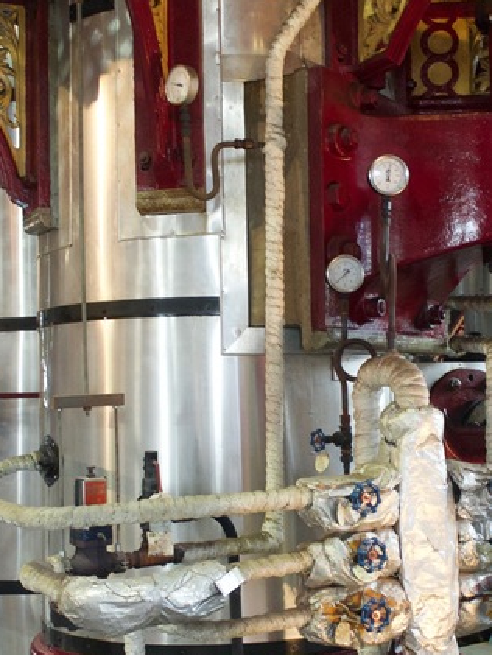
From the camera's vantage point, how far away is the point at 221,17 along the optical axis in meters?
3.08

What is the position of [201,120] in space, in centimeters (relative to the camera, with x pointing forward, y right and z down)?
(302, -12, -57)

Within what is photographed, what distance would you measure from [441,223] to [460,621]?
1.11 meters

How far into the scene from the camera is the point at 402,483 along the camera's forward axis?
7.25 feet

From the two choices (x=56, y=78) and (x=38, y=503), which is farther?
(x=38, y=503)

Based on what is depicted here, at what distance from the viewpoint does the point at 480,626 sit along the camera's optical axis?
2.55 metres

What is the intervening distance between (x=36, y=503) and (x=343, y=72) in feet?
7.05

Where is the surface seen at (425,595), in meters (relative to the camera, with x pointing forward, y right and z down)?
(2.20, 0.37, 0.55)

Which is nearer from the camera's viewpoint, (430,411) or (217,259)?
(430,411)

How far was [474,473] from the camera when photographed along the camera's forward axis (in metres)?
2.32

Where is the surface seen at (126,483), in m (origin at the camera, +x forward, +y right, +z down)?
(3.11, -0.34, 0.45)

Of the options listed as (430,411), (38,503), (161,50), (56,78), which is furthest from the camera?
(38,503)

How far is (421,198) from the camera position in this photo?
2.94 m

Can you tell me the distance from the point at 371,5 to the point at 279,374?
1.22 m

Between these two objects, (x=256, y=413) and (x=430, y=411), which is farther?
(x=256, y=413)

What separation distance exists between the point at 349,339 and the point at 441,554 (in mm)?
815

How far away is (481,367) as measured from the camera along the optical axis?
3510 millimetres

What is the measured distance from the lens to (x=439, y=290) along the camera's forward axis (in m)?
3.21

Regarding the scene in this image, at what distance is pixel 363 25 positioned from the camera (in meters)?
3.14

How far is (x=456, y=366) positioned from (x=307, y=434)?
69cm

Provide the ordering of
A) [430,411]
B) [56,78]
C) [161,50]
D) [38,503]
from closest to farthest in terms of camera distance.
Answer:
[430,411] < [161,50] < [56,78] < [38,503]

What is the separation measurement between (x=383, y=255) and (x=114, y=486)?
1.02m

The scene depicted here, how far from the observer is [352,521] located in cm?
217
